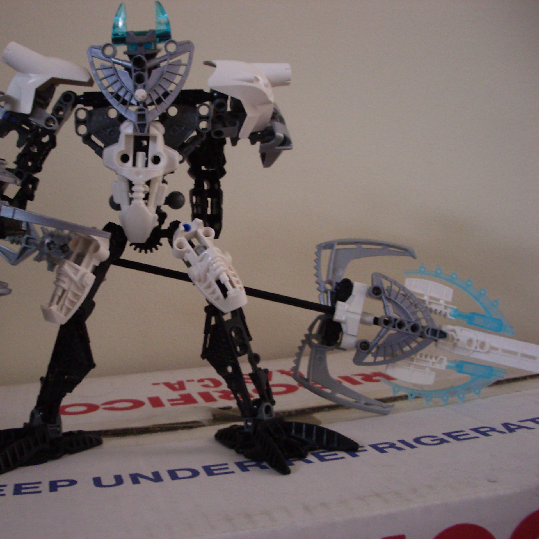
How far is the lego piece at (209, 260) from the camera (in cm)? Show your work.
Endpoints: (181, 222), (236, 309)
True size ≈ 5.1 cm
Apparent size = √((236 − 181)² + (309 − 222)²) = 103 px
Focal length ≈ 730 px
Depth = focal length × true size / apparent size = 730 × 5.1 / 103 = 36.1 cm
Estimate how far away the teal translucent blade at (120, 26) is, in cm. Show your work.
Endpoints: (121, 3), (121, 44)
True size ≈ 2.1 cm
Apparent size = 44 − 3 = 41 px
Depth = focal length × true size / apparent size = 730 × 2.1 / 41 = 37.4 cm
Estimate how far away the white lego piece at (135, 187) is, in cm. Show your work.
Endpoints: (126, 119), (156, 226)
True size ≈ 5.6 cm
Apparent size = √((156 − 126)² + (226 − 119)²) = 111 px
Depth = focal length × true size / apparent size = 730 × 5.6 / 111 = 36.8 cm
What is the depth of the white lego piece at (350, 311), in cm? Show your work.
Endpoints: (355, 281), (340, 347)
True size ≈ 3.5 cm
Apparent size = √((355 − 340)² + (347 − 281)²) = 68 px
Depth = focal length × true size / apparent size = 730 × 3.5 / 68 = 37.6 cm
